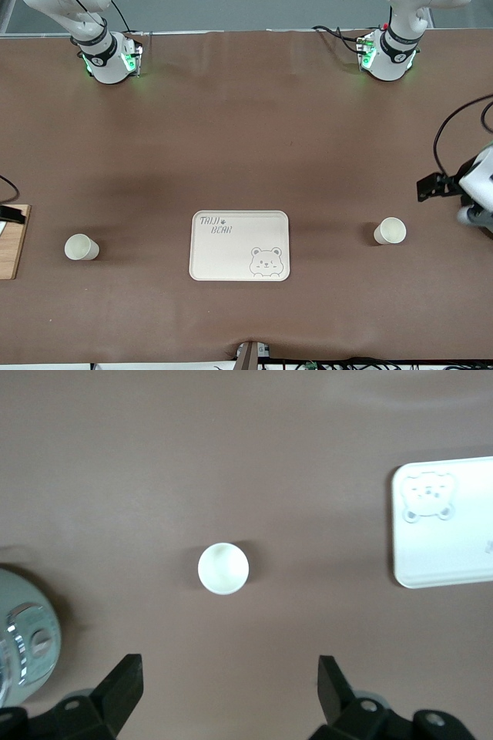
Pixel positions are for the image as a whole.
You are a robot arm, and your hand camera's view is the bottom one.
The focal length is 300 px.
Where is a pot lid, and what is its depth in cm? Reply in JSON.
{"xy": [24, 643], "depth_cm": 42.6}
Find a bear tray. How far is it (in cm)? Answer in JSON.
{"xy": [447, 524], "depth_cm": 53.5}
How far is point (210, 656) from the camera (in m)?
0.55
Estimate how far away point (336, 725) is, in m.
0.09
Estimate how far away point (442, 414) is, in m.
0.51
